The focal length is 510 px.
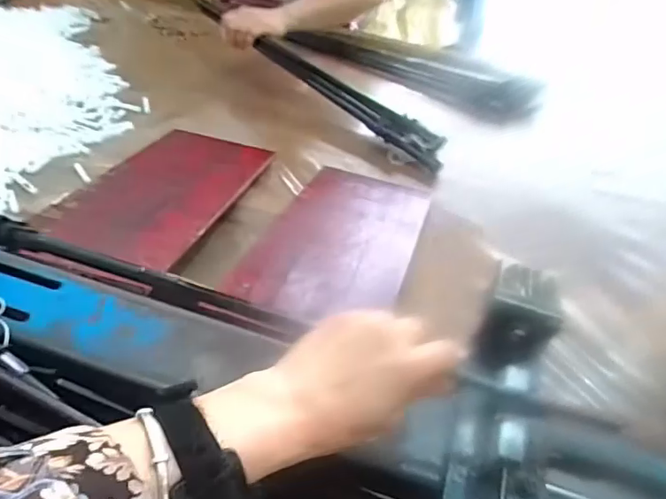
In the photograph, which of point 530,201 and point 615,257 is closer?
point 615,257

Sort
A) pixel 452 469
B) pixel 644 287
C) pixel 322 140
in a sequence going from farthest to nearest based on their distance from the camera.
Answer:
pixel 322 140, pixel 644 287, pixel 452 469

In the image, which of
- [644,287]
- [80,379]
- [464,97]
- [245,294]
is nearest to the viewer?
[80,379]

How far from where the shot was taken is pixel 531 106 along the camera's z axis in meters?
0.920

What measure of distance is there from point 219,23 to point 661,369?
876 millimetres

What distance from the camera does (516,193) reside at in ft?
3.220

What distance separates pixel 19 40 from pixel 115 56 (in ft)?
0.509

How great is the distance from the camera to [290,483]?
441 mm

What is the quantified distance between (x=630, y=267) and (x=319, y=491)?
0.552 metres

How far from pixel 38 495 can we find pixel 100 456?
0.092ft

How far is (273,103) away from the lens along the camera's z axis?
3.078 feet

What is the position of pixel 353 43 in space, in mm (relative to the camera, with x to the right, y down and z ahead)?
(47, -461, 1133)

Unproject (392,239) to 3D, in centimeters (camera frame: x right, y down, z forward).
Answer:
(7.2, -1.2, 60.7)

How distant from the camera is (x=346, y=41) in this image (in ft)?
3.713

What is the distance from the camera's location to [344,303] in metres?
0.510

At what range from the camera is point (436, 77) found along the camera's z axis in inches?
42.20

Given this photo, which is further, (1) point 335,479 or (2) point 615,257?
(2) point 615,257

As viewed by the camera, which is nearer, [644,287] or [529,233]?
[644,287]

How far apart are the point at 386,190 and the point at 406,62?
501mm

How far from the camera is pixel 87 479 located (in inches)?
8.14

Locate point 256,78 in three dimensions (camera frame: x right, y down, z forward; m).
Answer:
(-0.141, -0.316, 0.932)

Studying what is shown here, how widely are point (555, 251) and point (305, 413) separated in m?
0.760

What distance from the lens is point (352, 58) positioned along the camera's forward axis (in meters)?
1.149
